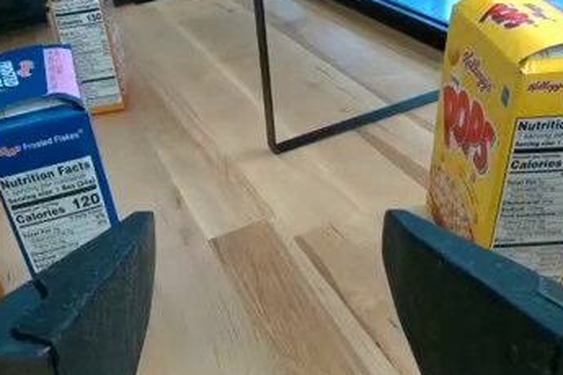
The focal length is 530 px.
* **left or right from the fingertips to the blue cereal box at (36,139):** left
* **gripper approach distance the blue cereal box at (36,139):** 3.5 inches
